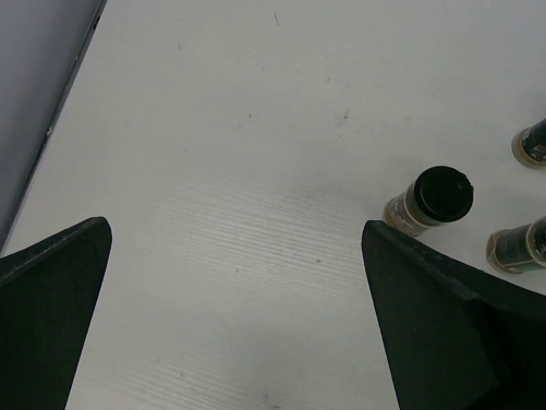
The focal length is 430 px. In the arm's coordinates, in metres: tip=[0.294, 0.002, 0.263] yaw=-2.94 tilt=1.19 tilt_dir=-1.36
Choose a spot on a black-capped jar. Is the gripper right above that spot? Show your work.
Black-capped jar: pixel (438, 199)
Where the gripper would land: (256, 282)
Error right in the image ≈ 0.129 m
Error up in the image ≈ 0.048 m
Image right, in the arm's axes = (cos(yaw), sin(yaw)) = (cos(-2.94), sin(-2.94)) = (-0.980, -0.200)
Image up, in the arm's axes = (-sin(yaw), cos(yaw)) = (0.200, -0.980)
Move = error right × image right + error up × image up = 0.129 × (-0.980, -0.200) + 0.048 × (0.200, -0.980) = (-0.117, -0.073) m
Goal = tip + move = (0.294, 0.002) + (-0.117, -0.073) = (0.177, -0.071) m
Length of the move = √((-0.117)² + (-0.073)²) = 0.138 m
Lined up (within 0.02 m)? 0.138 ≥ 0.02, so no
